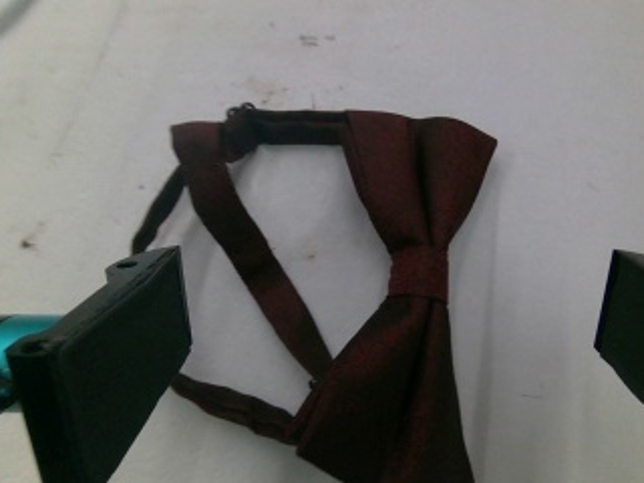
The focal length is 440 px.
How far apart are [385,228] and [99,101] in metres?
0.151

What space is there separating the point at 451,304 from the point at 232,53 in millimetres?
146

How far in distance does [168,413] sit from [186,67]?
14.7 centimetres

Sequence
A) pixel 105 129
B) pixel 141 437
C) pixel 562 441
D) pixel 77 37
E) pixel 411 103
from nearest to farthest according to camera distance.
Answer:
pixel 562 441 < pixel 141 437 < pixel 411 103 < pixel 105 129 < pixel 77 37

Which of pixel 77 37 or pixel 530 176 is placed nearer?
pixel 530 176

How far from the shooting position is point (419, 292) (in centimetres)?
12.5

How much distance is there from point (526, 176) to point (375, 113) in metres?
0.059

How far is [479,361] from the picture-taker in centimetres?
13.8

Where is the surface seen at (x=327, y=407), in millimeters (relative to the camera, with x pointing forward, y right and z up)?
(118, 2, -45)

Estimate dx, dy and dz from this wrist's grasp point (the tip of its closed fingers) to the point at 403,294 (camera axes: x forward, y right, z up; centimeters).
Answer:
(1.4, 0.7, -0.8)

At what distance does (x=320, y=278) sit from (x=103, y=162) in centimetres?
11.1

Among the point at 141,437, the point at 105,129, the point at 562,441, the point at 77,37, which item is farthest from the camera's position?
the point at 77,37

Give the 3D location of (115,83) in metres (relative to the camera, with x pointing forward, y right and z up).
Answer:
(0.207, -0.095, 0.073)

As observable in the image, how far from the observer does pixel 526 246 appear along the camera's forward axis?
0.147 meters

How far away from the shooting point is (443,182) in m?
0.141

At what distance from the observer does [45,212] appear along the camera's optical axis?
19.0 cm

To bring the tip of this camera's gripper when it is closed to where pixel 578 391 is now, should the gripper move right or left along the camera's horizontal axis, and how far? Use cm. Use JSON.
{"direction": "right", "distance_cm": 6.3}

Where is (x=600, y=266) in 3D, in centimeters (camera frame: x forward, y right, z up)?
(14.0, 9.3, -0.8)

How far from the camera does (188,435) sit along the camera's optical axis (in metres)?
0.149

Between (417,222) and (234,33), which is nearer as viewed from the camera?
(417,222)

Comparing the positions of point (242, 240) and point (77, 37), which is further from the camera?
point (77, 37)

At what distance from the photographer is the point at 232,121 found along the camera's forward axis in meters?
0.175

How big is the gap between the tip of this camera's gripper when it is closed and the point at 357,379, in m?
0.031

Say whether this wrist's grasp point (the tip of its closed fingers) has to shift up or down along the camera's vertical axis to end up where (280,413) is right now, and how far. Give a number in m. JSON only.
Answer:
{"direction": "down", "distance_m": 0.049}

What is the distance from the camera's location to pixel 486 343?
0.140m

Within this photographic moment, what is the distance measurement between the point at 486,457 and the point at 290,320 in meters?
0.075

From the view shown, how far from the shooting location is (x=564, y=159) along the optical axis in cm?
15.4
